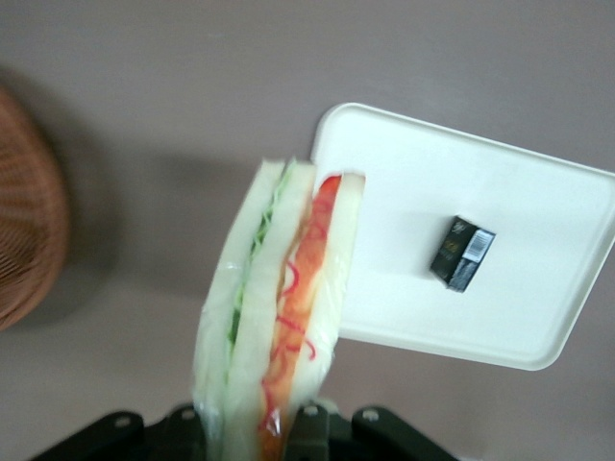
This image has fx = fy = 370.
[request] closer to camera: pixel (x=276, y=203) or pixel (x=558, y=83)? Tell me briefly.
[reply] Pixel (x=276, y=203) sits closer.
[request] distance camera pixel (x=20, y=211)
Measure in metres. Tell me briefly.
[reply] 0.391 m.
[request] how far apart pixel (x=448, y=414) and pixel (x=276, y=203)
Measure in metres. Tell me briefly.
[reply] roughly 0.481 m
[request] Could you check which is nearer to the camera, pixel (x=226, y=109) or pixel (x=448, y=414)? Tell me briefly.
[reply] Pixel (x=226, y=109), I think.
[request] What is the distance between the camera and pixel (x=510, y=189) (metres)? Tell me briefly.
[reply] I'd say 0.423 m.
